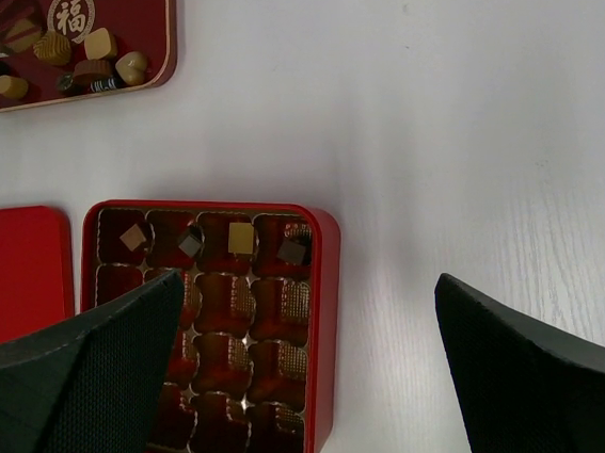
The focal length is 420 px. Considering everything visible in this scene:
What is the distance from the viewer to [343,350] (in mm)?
308

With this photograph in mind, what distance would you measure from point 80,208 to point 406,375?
1.042 feet

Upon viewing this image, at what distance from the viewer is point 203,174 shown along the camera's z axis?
347 millimetres

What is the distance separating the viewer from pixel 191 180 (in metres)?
0.35

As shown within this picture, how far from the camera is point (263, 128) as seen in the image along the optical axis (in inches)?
13.01

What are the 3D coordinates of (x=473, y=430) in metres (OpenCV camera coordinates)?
(0.047, 0.056, 0.113)

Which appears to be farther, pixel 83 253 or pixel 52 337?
pixel 83 253

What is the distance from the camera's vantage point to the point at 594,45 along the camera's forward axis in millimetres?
259

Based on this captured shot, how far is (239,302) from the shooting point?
0.33 meters

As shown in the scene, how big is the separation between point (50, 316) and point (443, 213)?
1.168ft

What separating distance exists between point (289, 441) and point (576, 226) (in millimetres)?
247

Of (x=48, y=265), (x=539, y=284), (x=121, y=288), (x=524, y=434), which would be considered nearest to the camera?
(x=524, y=434)

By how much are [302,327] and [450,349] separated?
0.18 metres

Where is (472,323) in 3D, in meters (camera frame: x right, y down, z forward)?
(0.047, 0.027, 0.114)

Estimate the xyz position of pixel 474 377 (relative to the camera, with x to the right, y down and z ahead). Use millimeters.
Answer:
(47, 41, 112)

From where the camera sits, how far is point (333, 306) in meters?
0.30

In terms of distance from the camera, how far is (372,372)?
30.1 centimetres

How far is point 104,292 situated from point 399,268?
224 mm

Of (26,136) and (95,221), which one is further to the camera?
(26,136)

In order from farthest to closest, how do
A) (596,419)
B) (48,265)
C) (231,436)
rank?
1. (48,265)
2. (231,436)
3. (596,419)

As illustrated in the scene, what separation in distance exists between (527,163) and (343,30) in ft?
0.54

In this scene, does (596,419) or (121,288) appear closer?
(596,419)

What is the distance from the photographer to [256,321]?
28.9cm
